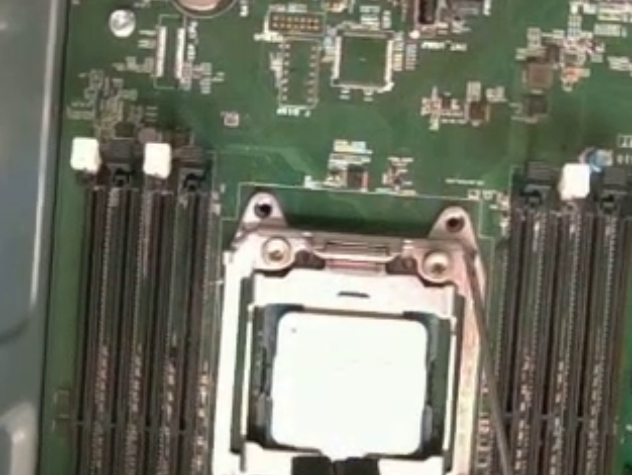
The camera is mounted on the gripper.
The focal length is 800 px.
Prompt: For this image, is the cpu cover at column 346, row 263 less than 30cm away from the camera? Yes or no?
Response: Yes.

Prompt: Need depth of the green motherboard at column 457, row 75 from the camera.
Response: I'd estimate 23.3cm.

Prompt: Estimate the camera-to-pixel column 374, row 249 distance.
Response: Around 23.1cm.

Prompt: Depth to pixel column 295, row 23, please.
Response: It's 23.2cm away.

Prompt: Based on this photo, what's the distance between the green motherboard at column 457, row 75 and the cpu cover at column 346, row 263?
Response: Roughly 6.4cm.

